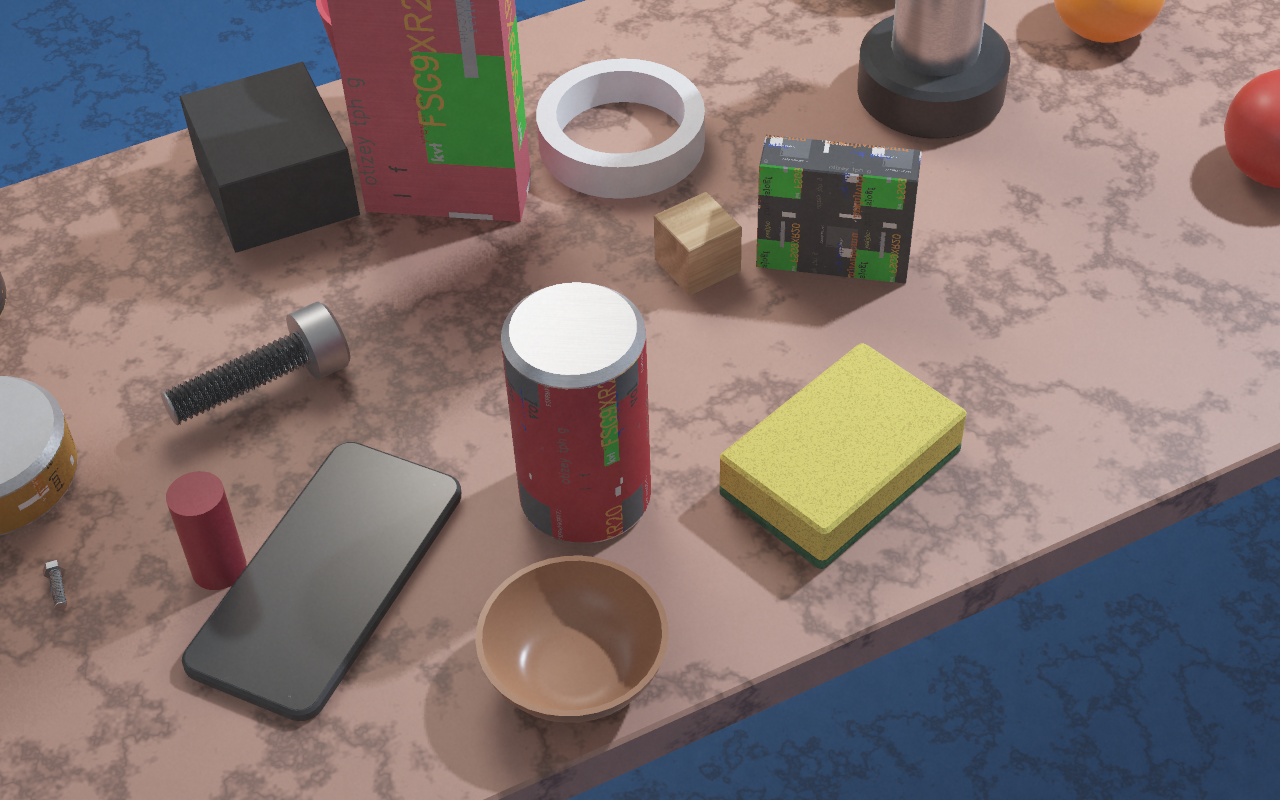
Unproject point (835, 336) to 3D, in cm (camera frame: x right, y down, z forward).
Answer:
(10.5, -3.4, 99.7)

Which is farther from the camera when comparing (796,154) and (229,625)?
(796,154)

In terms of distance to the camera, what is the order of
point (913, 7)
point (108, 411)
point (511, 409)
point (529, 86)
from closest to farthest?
point (511, 409), point (108, 411), point (913, 7), point (529, 86)

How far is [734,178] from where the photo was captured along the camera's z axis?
1083mm

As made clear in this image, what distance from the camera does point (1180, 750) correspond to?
59.54 inches

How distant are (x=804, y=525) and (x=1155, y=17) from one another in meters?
0.457

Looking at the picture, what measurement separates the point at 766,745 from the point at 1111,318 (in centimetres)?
63.8

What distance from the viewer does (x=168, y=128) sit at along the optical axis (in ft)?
6.794

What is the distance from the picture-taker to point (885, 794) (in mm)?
1492

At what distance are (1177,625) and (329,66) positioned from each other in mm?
1145

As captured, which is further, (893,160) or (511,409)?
(893,160)

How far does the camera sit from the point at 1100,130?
43.45 inches

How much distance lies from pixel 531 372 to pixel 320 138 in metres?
0.287

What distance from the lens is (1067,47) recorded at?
1.157 metres

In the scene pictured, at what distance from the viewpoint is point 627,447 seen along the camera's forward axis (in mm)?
863

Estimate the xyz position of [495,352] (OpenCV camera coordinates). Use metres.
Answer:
(-0.078, -0.026, 0.995)

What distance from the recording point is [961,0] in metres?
1.047
